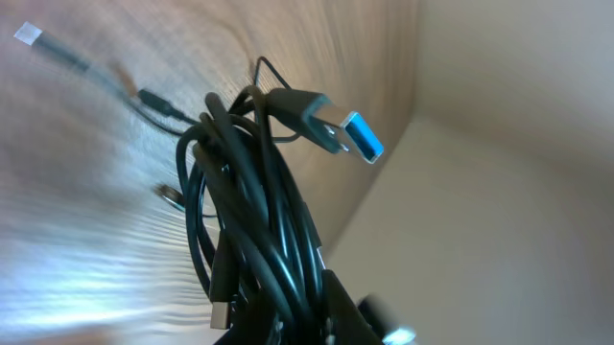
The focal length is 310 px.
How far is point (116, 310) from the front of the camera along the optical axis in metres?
0.29

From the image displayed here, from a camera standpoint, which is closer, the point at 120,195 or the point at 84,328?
the point at 120,195

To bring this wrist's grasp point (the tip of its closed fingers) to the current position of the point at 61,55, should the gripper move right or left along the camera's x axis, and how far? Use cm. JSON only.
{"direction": "left", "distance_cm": 13.5}

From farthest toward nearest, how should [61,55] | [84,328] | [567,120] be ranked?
[567,120]
[84,328]
[61,55]

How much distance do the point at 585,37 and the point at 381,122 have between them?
14.09 inches

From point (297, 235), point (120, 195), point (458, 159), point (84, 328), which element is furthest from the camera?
point (458, 159)

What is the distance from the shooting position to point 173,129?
0.25m

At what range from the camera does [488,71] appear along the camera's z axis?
2.055 ft

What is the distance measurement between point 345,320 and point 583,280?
0.93 meters

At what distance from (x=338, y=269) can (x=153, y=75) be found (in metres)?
0.76

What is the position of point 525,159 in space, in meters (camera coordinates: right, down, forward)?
(0.587, -0.037, 0.831)

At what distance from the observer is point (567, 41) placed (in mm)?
480

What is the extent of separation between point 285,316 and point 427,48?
71.5 cm

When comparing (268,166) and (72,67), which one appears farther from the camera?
(72,67)

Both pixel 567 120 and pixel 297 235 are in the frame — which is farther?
pixel 567 120

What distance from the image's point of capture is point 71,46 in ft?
0.56

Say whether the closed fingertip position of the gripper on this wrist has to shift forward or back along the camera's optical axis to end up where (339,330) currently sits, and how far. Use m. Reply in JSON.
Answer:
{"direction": "back", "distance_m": 0.036}

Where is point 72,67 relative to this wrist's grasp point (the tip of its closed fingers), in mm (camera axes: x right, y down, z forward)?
(-134, -95, 81)

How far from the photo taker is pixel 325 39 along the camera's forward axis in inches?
14.77

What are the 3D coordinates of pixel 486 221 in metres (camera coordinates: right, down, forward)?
(0.468, 0.127, 0.806)

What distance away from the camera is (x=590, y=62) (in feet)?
1.61

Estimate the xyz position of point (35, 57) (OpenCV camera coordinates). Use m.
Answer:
(-0.143, -0.061, 0.161)

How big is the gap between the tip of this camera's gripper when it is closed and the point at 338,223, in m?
0.70

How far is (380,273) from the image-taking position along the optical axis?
0.83 meters

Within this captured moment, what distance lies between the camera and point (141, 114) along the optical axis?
0.22 metres

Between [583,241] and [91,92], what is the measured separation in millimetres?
982
